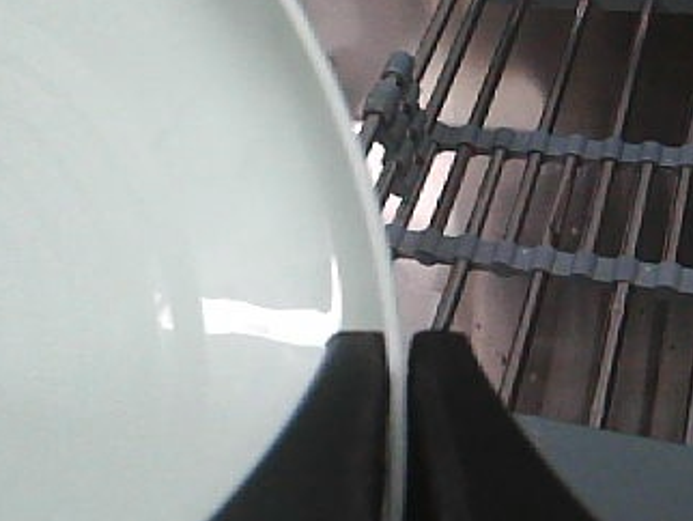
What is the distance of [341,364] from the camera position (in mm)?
107

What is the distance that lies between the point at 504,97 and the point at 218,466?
427 mm

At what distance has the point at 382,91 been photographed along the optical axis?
45.5 centimetres

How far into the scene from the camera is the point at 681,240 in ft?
1.49

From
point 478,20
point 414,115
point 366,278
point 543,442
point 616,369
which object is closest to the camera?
point 366,278

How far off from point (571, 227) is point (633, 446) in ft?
0.59

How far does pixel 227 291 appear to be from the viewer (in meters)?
0.15

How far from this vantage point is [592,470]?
30.9 centimetres

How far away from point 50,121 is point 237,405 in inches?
1.93

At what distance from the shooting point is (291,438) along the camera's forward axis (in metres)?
0.09

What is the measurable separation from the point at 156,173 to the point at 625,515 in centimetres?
19.7

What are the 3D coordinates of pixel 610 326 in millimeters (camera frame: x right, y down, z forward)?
(105, 26, 429)

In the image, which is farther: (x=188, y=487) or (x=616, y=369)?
(x=616, y=369)

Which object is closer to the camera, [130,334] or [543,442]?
[130,334]

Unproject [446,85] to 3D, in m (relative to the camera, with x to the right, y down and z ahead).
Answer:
(0.049, -0.086, 0.514)

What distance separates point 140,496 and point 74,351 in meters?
0.02

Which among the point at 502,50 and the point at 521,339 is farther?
the point at 502,50

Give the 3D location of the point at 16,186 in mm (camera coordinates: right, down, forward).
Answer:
(-47, -11, 156)

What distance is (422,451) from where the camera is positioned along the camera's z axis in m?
0.10

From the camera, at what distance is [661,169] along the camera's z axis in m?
0.48

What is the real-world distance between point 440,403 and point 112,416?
2.60 inches

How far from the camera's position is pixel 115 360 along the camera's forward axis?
152mm

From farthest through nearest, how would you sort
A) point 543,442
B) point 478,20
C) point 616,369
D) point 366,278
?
1. point 478,20
2. point 616,369
3. point 543,442
4. point 366,278
